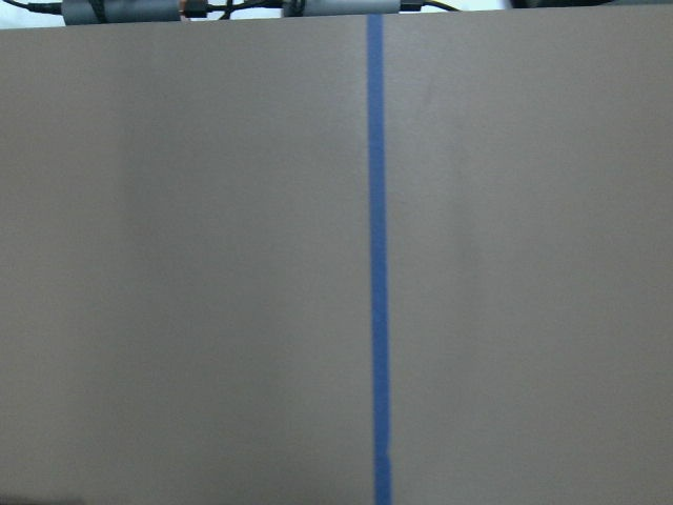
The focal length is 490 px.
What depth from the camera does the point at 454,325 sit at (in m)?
0.287

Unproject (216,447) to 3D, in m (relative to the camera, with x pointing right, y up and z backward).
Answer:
(-0.070, -0.112, -0.278)

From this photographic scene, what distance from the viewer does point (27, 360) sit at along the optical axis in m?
0.281

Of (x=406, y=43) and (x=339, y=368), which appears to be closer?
(x=339, y=368)

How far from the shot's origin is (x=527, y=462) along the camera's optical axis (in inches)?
10.97

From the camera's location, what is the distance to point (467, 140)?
0.980 feet

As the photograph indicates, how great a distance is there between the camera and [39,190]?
292 millimetres

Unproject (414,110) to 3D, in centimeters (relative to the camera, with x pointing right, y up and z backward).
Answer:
(4.8, 8.6, -30.0)

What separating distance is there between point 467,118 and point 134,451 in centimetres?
27.8

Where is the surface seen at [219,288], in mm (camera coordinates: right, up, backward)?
(-70, -22, -287)

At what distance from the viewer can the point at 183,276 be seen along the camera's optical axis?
28.8cm

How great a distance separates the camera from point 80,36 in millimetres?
302

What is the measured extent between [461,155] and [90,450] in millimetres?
277

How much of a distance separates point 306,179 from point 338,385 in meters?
0.124

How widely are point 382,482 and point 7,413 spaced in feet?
0.713

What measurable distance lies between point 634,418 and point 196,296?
0.266 m

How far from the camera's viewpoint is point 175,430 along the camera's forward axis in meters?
0.278

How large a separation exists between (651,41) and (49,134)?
1.246 feet

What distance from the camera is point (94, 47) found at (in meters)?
0.301

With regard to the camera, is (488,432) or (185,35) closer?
(488,432)
